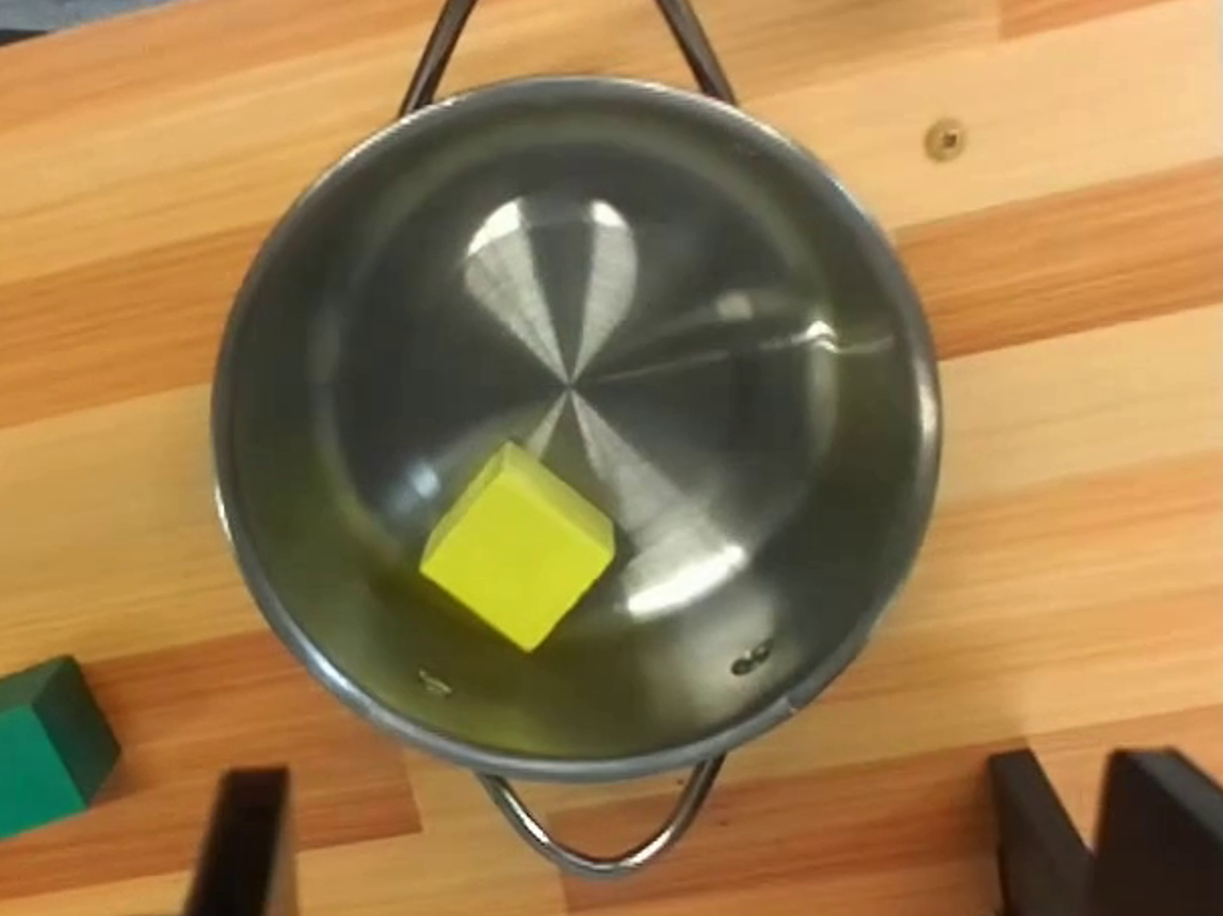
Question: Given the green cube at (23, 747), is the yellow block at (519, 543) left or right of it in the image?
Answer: Right

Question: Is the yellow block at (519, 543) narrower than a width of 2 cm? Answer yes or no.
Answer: No

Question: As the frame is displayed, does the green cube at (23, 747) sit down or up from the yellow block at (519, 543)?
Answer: Down

